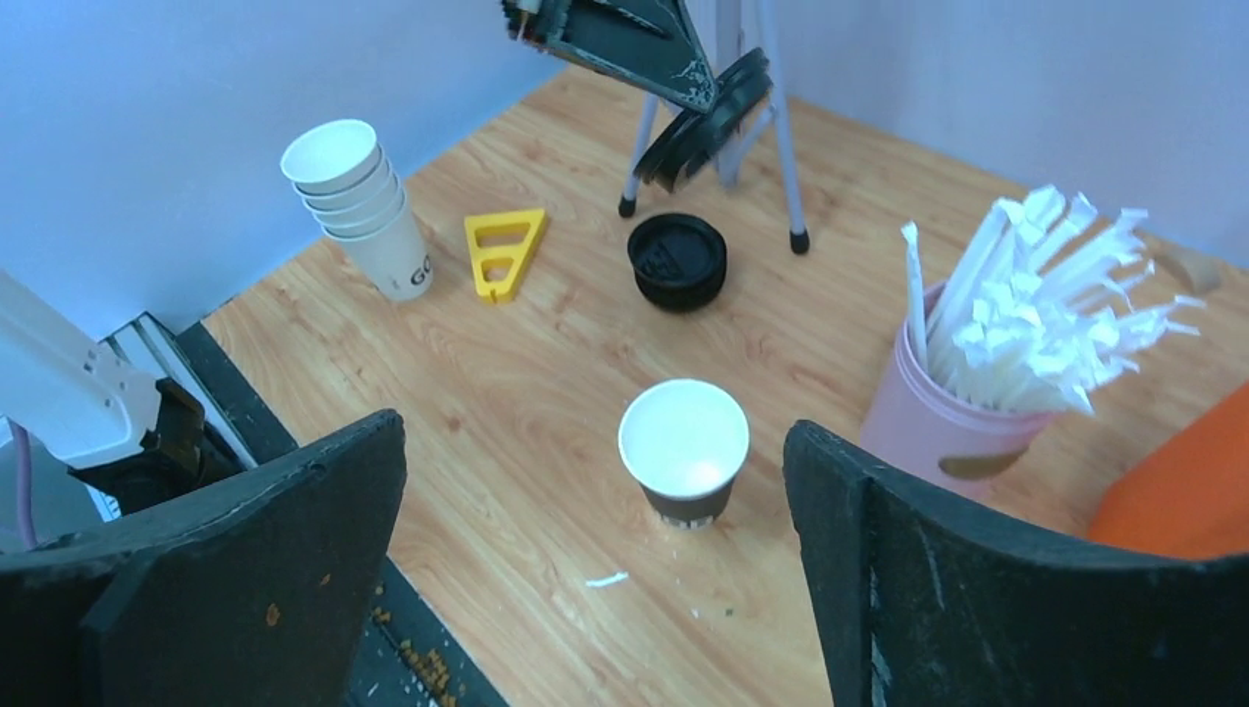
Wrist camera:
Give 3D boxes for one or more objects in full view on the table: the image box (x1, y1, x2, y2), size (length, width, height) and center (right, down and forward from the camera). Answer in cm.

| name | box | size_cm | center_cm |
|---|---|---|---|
| white paper cup | [617, 379, 750, 529] | [8.9, 8.5, 10.7] | [4.8, 8.8, 48.0] |

